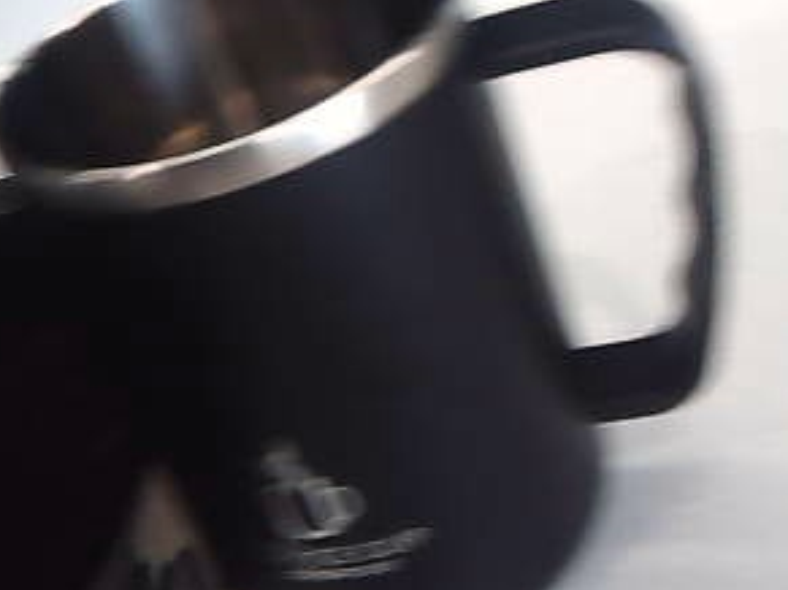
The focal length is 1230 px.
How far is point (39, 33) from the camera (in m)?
0.529
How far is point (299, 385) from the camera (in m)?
0.185
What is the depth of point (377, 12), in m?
0.217
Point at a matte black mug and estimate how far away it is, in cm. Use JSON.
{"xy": [264, 133], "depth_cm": 16.7}
